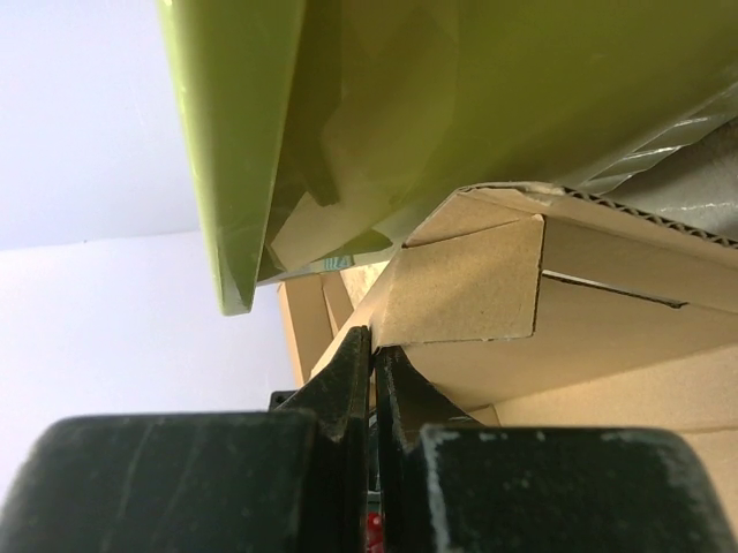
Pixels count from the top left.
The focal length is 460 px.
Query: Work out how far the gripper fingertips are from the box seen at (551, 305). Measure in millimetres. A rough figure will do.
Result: 57
